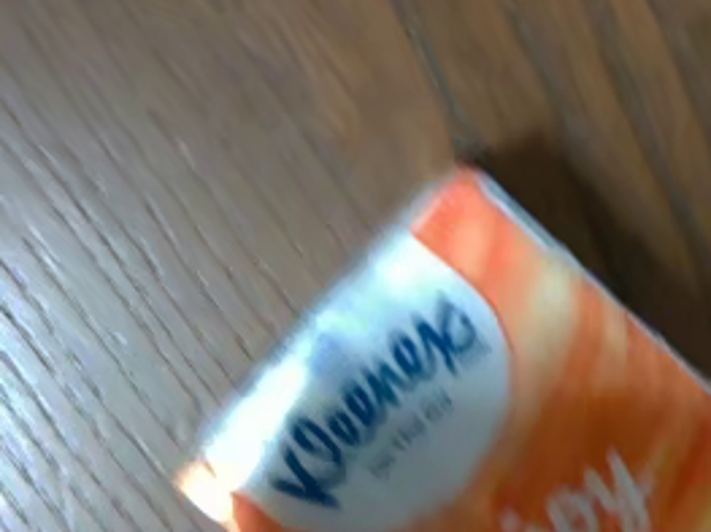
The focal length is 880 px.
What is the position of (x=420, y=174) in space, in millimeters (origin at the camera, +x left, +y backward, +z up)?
(-10, -132, 14)

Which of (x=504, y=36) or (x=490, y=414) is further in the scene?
(x=504, y=36)

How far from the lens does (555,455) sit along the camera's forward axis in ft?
0.34

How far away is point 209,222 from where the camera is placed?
0.439ft

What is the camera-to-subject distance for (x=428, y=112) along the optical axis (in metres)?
0.13

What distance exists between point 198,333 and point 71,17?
47 mm

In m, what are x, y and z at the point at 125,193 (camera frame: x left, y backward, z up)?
(0.032, -0.134, 0.010)

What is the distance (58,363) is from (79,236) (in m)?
0.02

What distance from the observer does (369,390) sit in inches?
4.04

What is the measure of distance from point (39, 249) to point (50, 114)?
19mm

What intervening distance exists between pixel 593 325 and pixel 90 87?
7.8cm

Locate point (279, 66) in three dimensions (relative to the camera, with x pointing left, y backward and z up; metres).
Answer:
(0.010, -0.131, 0.029)

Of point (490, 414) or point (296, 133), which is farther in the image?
point (296, 133)

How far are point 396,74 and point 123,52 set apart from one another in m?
0.04

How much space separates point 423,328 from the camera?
10.3 centimetres

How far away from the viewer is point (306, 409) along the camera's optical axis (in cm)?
10.3

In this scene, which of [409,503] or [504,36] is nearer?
[409,503]

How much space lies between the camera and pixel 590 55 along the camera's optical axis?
130 mm

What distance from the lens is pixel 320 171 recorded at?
0.13m

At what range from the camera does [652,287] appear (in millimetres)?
134
